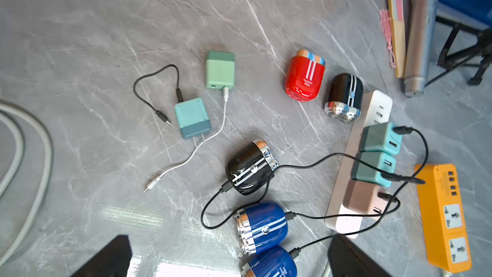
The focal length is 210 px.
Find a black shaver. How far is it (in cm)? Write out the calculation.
Pixel: (251, 172)
Edges: (231, 182), (271, 152)
Span in pixels = √((271 - 231)² + (182 - 152)²) = 50 px
Physical span ≈ 6.6 cm
Distance = focal length × physical span / span in pixels = 210 × 6.6 / 50 = 27.7 cm
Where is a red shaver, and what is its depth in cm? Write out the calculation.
Pixel: (303, 78)
Edges: (286, 71), (322, 81)
Span in pixels = √((322 - 286)² + (81 - 71)²) = 37 px
Physical span ≈ 5.6 cm
Distance = focal length × physical span / span in pixels = 210 × 5.6 / 37 = 31.8 cm
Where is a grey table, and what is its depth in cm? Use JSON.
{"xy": [71, 43], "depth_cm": 28.1}
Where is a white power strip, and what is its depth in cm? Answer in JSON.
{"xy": [377, 104], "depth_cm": 33.9}
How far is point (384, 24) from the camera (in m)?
0.39
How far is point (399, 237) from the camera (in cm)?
34.8
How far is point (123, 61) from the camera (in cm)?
29.2
